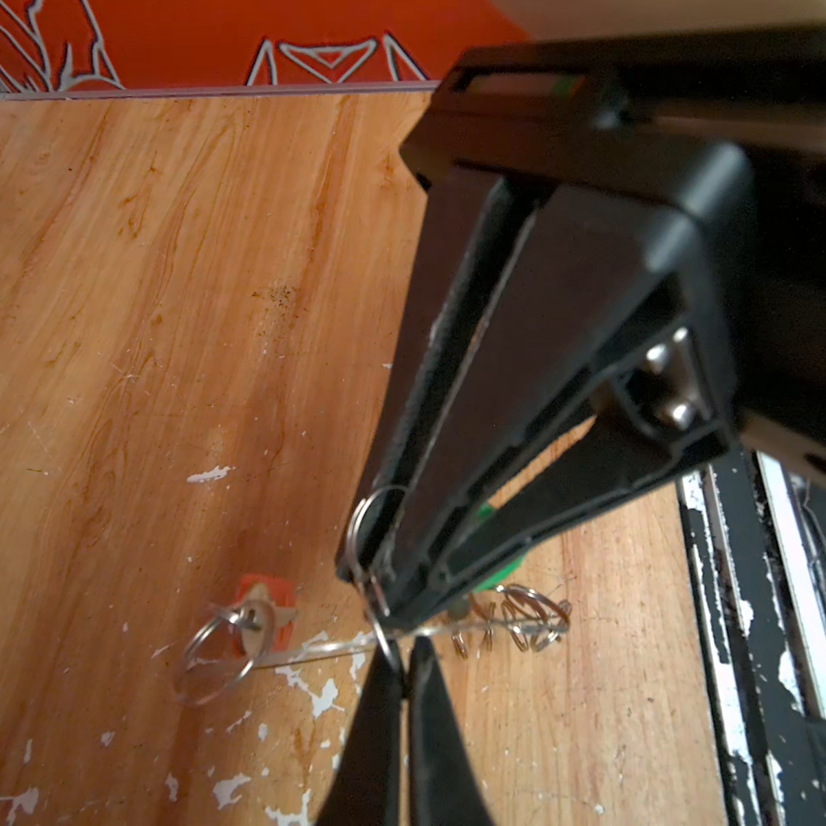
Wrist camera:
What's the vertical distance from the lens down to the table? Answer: Around 28.5 cm.
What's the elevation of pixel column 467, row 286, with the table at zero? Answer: Around 22.0 cm.
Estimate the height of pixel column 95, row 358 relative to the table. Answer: Around 0.0 cm.
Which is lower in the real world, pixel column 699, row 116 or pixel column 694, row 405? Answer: Pixel column 694, row 405.
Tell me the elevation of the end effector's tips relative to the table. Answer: Around 17.8 cm.
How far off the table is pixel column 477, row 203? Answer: Around 22.7 cm.
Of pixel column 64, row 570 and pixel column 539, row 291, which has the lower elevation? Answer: Pixel column 64, row 570.
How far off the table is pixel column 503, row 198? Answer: Around 22.8 cm.
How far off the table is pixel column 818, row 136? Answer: Around 24.6 cm.
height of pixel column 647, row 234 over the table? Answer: Around 24.1 cm.
